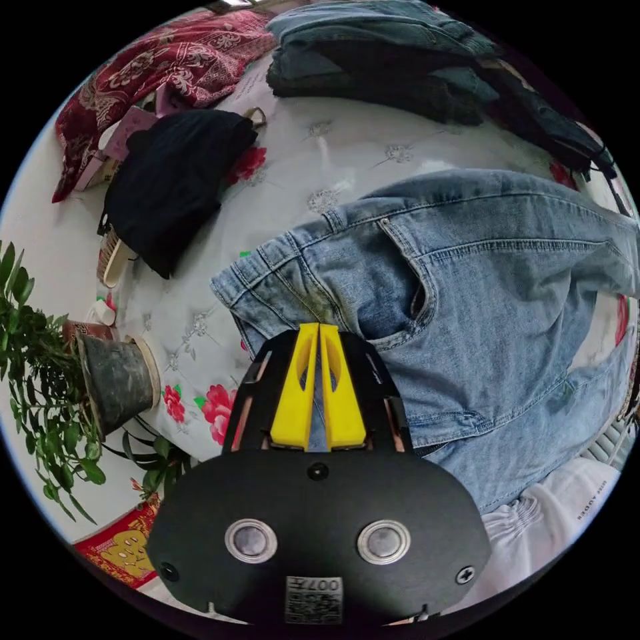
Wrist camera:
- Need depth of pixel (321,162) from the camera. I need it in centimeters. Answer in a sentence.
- In this image, the depth of pixel (321,162) is roughly 18.2 cm.
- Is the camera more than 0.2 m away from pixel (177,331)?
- yes
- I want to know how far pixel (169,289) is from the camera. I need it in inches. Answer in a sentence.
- The estimated depth of pixel (169,289) from the camera is 10.2 in.
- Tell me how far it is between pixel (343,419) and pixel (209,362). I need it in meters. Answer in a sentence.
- Taking depth into account, pixel (343,419) and pixel (209,362) are 0.252 m apart.
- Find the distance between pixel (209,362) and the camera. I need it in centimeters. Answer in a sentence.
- Pixel (209,362) is at a depth of 24.5 cm.
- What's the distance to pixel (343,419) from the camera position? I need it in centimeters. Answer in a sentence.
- In this image, the depth of pixel (343,419) is roughly 6.8 cm.
